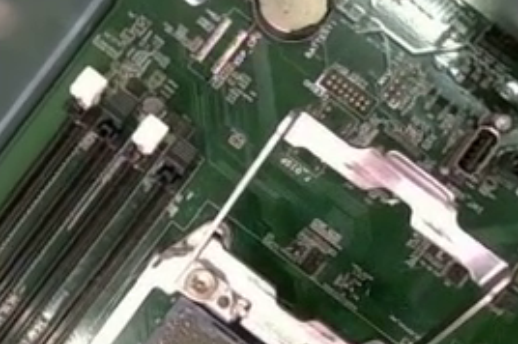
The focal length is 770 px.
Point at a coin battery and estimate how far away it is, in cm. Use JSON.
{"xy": [292, 0], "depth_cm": 21.1}
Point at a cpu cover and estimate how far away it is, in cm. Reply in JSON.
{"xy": [393, 182], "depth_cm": 21.4}
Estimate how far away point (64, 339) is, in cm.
21.3
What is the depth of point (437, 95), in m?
0.22
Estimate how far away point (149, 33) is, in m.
0.22
